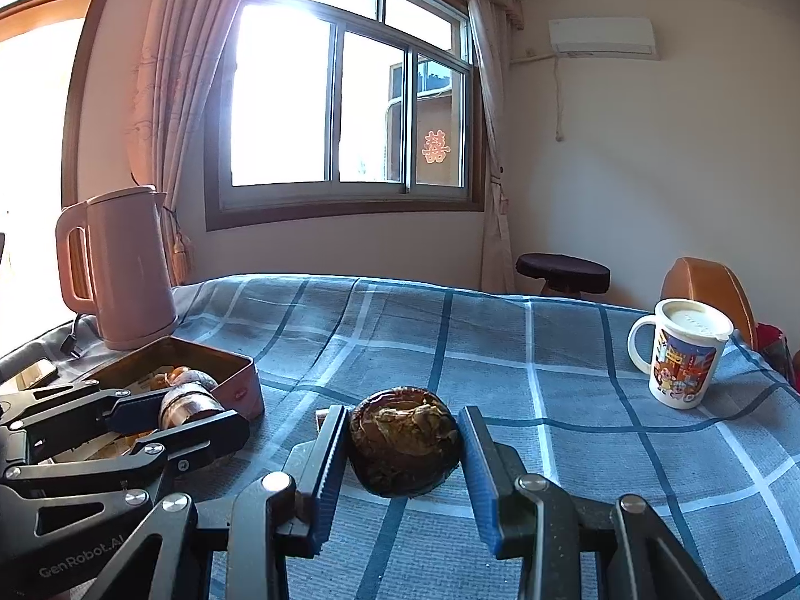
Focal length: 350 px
The breadth of the brown fruit at column 404, row 436 is about 3.6 cm.
Depth-wise, of the pink kettle and the printed white mug, the nearer is the printed white mug.
The brown fruit at column 404, row 436 sits 10.3 cm from the camera.
A straight line from the pink kettle at column 131, row 301 to the printed white mug at column 693, row 332 would be 68.4 cm long.
